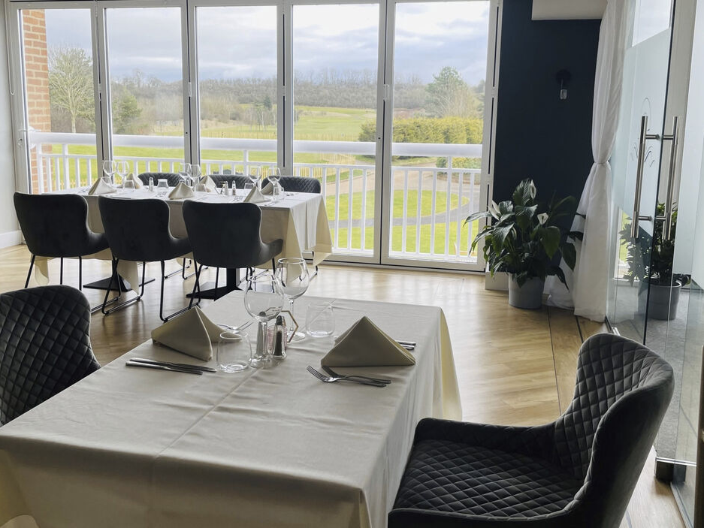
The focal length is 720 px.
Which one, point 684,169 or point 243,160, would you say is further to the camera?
point 243,160

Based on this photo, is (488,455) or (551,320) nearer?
(488,455)

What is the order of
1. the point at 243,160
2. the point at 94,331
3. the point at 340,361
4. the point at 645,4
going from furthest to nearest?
the point at 243,160 → the point at 94,331 → the point at 645,4 → the point at 340,361

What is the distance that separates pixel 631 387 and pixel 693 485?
0.95 m

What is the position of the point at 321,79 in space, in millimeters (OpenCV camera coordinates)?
(-278, -1665, 6453)

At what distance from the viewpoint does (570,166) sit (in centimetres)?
554

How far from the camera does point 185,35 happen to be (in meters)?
6.60

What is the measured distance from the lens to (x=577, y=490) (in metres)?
1.77

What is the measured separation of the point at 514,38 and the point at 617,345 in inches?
165

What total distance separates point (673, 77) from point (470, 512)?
6.57 ft

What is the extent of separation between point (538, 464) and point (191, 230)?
125 inches

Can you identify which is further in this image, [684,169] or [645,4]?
[645,4]

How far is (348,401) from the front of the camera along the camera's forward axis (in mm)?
1672

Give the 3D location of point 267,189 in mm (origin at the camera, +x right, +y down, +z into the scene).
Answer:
(-618, -541, 5211)

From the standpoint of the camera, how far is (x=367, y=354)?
189 cm

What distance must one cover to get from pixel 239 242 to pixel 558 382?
83.0 inches

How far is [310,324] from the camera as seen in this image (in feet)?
6.98

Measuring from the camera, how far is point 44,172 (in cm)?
744

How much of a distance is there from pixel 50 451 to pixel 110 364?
1.47 ft

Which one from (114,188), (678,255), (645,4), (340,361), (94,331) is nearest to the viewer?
(340,361)

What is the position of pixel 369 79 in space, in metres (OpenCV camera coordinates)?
(0.15, -1.63, 6.33)

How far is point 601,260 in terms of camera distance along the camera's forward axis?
15.9ft

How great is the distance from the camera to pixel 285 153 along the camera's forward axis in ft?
21.7
